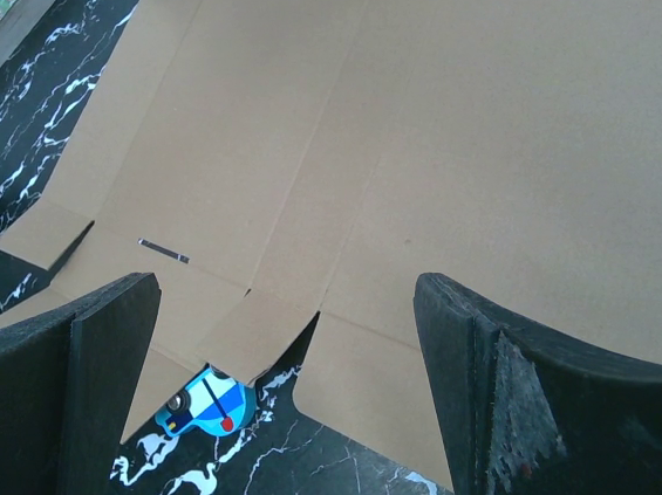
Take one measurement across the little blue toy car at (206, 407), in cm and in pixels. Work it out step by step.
True span: about 4.1 cm
Endpoints: (186, 385), (230, 433)
Apparent span = sqrt((230 - 186)^2 + (433 - 385)^2) = 65 px
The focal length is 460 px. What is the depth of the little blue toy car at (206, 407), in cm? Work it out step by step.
Distance = focal length * true span / apparent span = 460 * 4.1 / 65 = 29.0 cm
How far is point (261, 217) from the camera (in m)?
0.330
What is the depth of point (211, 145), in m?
0.375
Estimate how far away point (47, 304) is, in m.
0.388
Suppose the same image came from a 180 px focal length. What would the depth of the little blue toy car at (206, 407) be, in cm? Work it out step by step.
Distance = focal length * true span / apparent span = 180 * 4.1 / 65 = 11.4 cm
